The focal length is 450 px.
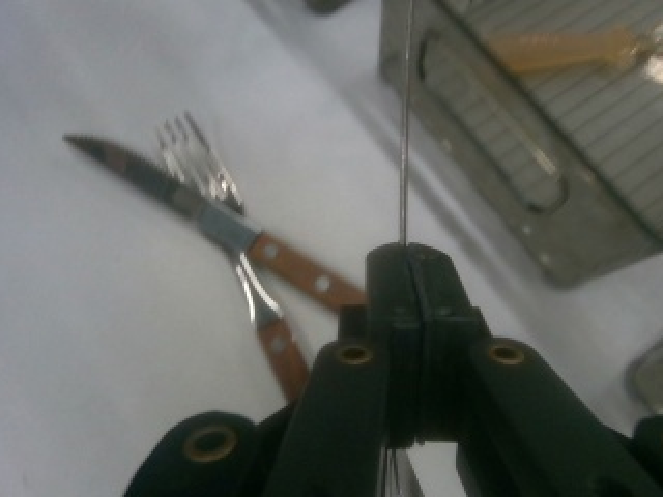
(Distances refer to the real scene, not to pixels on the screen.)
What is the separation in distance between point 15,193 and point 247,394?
0.148 metres

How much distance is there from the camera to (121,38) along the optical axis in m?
0.248

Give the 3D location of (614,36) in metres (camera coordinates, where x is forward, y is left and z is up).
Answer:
(0.222, -0.147, 0.110)

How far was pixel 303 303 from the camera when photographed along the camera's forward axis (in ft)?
0.670

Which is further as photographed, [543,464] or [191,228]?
[191,228]

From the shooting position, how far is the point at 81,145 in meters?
0.226

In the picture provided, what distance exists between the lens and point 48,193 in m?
0.224

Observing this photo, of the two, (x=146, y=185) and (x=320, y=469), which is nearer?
(x=320, y=469)

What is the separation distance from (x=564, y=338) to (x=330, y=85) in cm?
16.9

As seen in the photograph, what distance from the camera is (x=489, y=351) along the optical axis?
6.9 centimetres

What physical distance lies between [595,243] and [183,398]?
0.574 ft

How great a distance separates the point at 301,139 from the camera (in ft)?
0.746

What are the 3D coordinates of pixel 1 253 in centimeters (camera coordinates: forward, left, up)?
(21.7, 15.1, -0.2)

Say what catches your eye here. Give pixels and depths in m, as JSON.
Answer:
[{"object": "thin metal spoon", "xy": [405, 125], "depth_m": 0.218}]

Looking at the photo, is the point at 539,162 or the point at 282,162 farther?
the point at 282,162

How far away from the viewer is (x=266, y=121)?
0.758 ft

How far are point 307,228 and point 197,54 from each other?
11.5 centimetres

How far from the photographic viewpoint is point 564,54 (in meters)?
0.220
